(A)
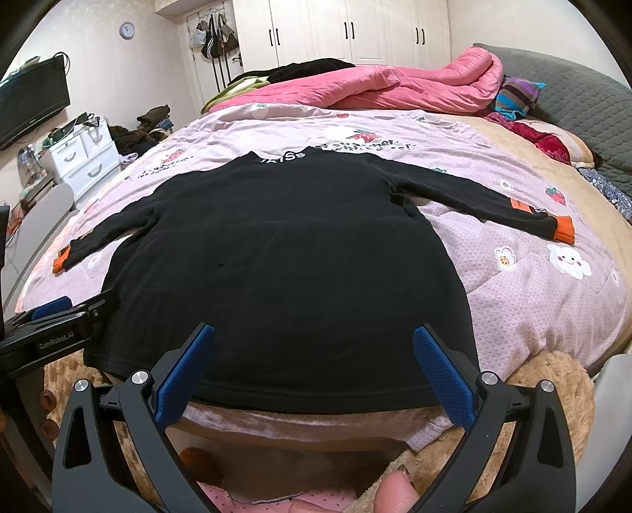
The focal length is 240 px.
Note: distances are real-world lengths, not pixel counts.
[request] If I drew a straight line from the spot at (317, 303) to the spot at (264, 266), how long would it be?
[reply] 72 millimeters
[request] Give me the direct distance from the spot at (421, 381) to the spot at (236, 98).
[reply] 1229 millimeters
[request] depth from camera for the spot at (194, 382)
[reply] 81 millimeters
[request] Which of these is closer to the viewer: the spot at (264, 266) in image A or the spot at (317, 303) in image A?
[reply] the spot at (317, 303) in image A
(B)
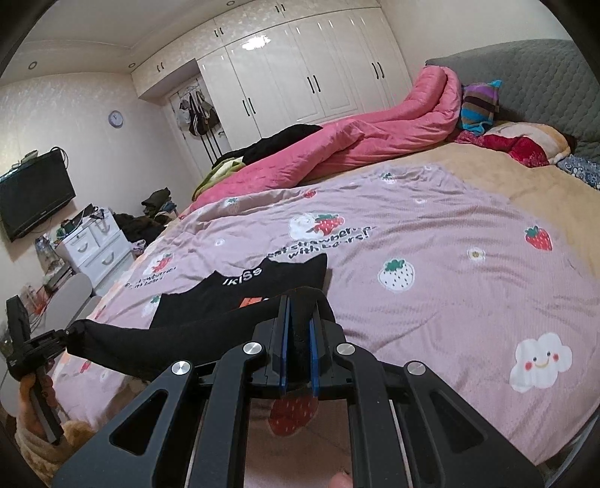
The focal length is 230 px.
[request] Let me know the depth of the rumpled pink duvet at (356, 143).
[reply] 991 millimeters
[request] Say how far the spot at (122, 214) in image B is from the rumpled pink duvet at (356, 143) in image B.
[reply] 1994 millimeters
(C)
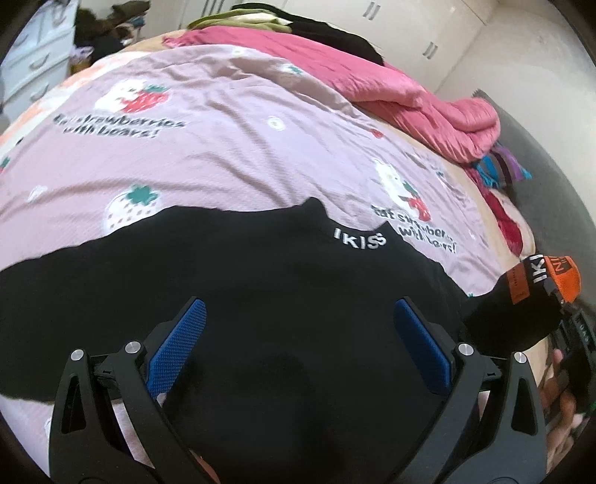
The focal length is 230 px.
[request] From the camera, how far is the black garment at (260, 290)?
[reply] 198 millimeters
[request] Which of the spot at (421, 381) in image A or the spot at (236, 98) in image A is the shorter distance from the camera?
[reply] the spot at (421, 381) in image A
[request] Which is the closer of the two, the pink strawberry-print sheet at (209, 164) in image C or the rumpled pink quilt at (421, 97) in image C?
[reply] the pink strawberry-print sheet
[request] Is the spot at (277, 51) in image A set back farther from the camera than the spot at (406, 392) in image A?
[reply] yep
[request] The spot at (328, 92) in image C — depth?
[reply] 523 millimeters
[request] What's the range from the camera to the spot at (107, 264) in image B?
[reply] 1293 millimeters
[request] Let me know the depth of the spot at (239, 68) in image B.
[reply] 2051 millimeters
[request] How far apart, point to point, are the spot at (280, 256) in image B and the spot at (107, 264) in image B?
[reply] 1607 millimeters
